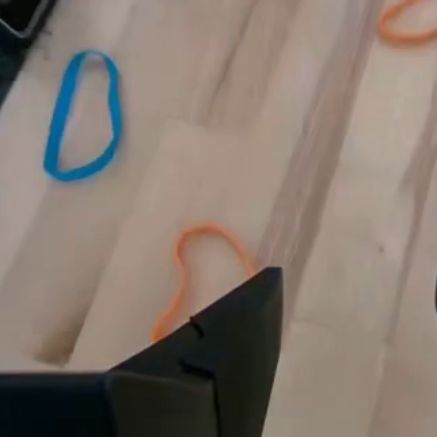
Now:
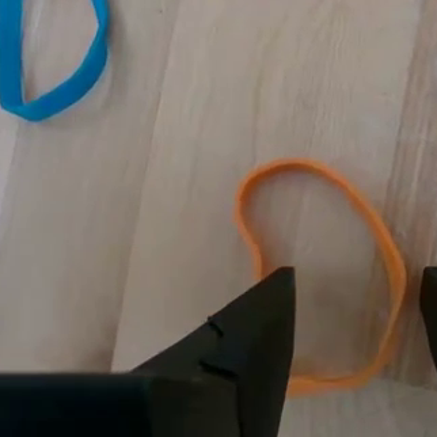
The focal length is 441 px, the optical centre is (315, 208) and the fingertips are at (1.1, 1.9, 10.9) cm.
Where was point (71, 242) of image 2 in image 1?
[69, 255]
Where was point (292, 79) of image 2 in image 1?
[219, 180]
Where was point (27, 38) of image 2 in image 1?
[65, 134]
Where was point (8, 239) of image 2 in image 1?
[28, 248]
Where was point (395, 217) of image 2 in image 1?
[260, 266]
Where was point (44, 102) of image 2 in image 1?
[70, 173]
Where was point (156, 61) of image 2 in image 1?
[143, 160]
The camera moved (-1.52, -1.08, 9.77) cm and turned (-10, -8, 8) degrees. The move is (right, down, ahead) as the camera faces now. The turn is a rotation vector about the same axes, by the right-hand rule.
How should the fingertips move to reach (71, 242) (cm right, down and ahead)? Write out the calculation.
Same point in image 1: (69, 255)
Lens distortion: small
Corrected for the turn = (69, 255) rotated by (10, 8, -8) degrees = (149, 205)
Parallax in x = 149 - 71 = 78 px
Pixels from centre = 149 - 315 = -166 px
Depth = (focal length * move right - pixels from centre * move ahead) / parallax = (441 * (-1.52) - (-166) * 9.77) / 78 = (-670.32 - (-1621.82)) / 78 = 951.5 / 78 = 12.2 cm
Right of the camera = (x - centre x) * depth / focal length = (71 - 315) * 12.2 / 441 = -6.8 cm
Down from the camera = (y - centre y) * depth / focal length = (242 - 208) * 12.2 / 441 = 0.9 cm
From the fingertips = (right, down, depth) - fingertips = (-6.8, 0.9, 12.2) - (1.1, 1.9, 10.9) = (-7.9, -1.0, 1.3) cm
If I closed now, would that point be between the fingertips? no
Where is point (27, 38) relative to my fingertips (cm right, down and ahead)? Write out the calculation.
Same point in image 1: (65, 134)
Lens distortion: small
Corrected for the turn = (65, 134) rotated by (10, 8, -8) degrees = (121, 91)
Parallax in x = 121 - 27 = 94 px
Pixels from centre = 121 - 315 = -194 px
Depth = (focal length * move right - pixels from centre * move ahead) / parallax = (441 * (-1.52) - (-194) * 9.77) / 94 = (-670.32 - (-1895.38)) / 94 = 1225.06 / 94 = 13.0 cm
Right of the camera: about -8.6 cm
Down from the camera: about -5.1 cm
From the fingertips = (right, down, depth) - fingertips = (-8.6, -5.1, 13.0) - (1.1, 1.9, 10.9) = (-9.7, -7.0, 2.1) cm
If I closed now, would that point be between the fingertips? no
